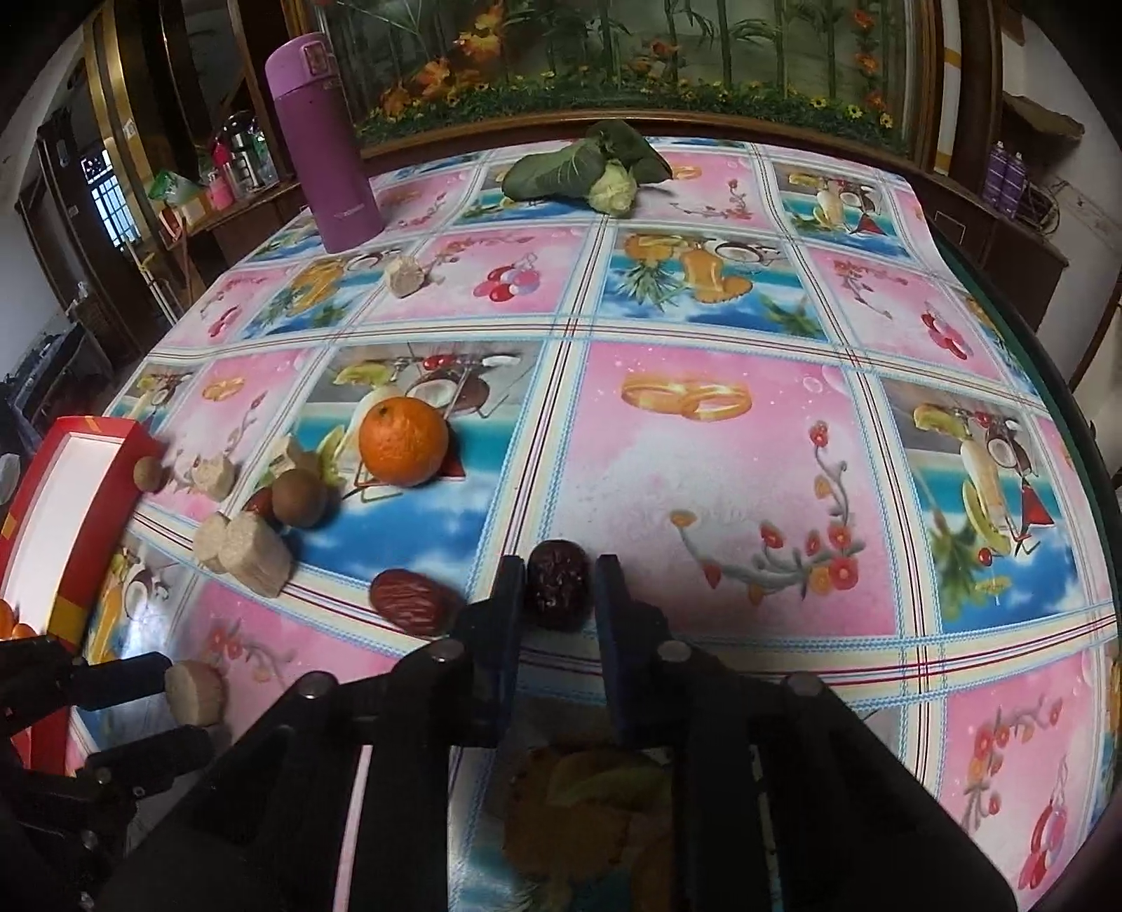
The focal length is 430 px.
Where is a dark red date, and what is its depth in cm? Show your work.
Pixel: (558, 583)
Edges: (557, 539), (557, 631)
Apparent size = 631 − 539 = 92 px
Physical size ≈ 2.7 cm
Depth = focal length × physical size ÷ apparent size = 430 × 2.7 ÷ 92 = 12.6 cm
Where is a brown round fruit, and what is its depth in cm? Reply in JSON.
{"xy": [300, 499], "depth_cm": 13.8}
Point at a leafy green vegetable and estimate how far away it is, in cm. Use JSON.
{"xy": [583, 169], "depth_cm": 27.7}
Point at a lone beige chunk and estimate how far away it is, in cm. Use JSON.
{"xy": [407, 276], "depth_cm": 24.3}
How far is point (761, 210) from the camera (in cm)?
29.4
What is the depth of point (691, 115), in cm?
78.3
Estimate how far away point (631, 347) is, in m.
0.191
